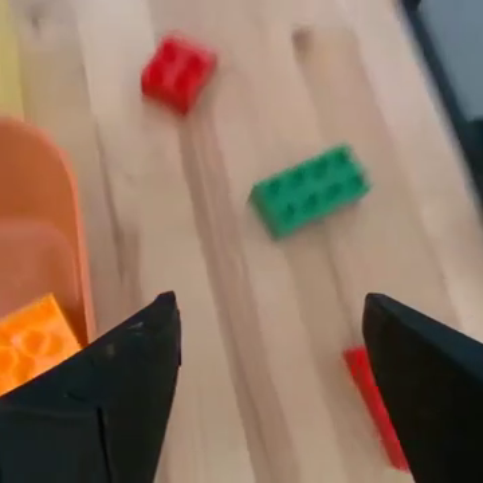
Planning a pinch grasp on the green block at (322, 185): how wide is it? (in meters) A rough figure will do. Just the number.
0.03
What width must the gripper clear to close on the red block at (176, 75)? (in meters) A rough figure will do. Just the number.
0.03
